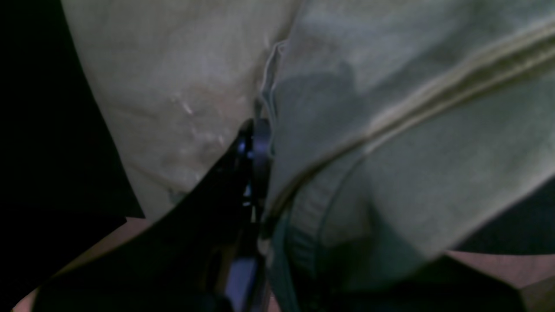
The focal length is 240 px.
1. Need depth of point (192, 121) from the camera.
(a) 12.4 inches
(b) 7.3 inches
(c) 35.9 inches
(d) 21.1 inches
b
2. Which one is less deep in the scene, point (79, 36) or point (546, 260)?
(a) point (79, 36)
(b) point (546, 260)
a
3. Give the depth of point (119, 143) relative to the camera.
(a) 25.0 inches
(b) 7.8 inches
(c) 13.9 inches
b
